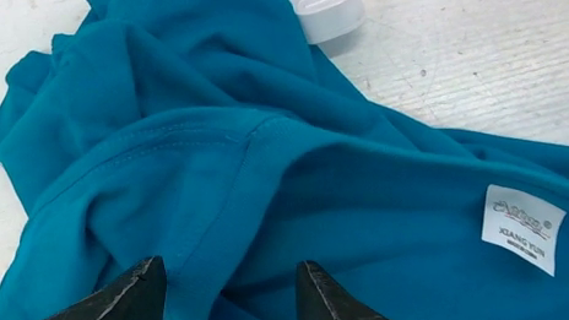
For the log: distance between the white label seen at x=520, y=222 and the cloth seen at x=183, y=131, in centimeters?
11.4 centimeters

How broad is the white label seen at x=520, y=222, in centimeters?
2.5 centimeters

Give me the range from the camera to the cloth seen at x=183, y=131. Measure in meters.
0.159 meters

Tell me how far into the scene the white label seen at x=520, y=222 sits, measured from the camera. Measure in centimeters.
15.5 centimeters

